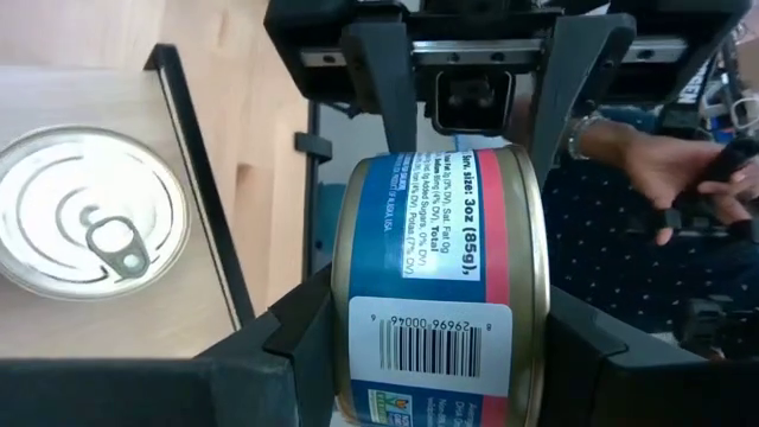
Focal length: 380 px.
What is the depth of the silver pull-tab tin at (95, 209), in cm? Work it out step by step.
Real size ≈ 8.9 cm
Endpoints: (95, 127), (95, 299)
Size in the image = 299 - 127 = 172 px
Distance from the camera = focal length × real size / size in the image = 380 × 8.9 / 172 = 19.7 cm
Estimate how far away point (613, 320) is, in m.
0.070
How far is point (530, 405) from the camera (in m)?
0.077
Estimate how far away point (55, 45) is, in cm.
34.1
